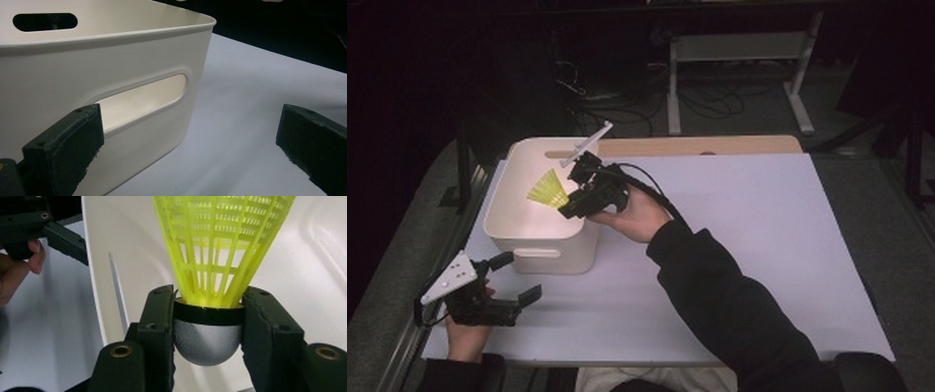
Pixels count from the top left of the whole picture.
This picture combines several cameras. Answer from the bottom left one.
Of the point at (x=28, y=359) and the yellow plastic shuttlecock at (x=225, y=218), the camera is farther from the point at (x=28, y=359).
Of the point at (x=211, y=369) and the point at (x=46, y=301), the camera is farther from the point at (x=46, y=301).
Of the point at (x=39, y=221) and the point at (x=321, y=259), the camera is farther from the point at (x=321, y=259).
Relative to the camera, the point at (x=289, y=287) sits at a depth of 29.1 centimetres.
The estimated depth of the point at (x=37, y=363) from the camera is 28.7 centimetres.
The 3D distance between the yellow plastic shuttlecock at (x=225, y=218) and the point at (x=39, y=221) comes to 17.5 centimetres.
